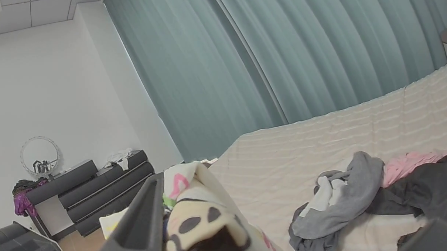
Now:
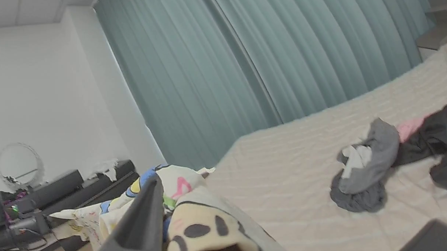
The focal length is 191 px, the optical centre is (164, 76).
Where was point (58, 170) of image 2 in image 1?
[75, 160]
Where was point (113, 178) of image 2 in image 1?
[125, 168]
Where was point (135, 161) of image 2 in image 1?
[147, 151]
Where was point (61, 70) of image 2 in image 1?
[76, 66]
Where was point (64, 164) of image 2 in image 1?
[80, 155]
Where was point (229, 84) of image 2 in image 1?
[233, 78]
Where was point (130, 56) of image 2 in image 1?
[139, 49]
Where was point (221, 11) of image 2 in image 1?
[221, 2]
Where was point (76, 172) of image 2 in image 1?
[91, 162]
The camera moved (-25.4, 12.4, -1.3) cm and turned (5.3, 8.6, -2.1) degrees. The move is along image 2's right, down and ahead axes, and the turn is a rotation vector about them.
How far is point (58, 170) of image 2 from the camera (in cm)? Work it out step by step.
In image 1: (75, 160)
Lens distortion: too large to triangulate
Estimated depth ≈ 193.0 cm
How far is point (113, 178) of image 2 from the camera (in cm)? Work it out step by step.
In image 1: (125, 168)
Lens distortion: too large to triangulate
Estimated depth ≈ 201.7 cm
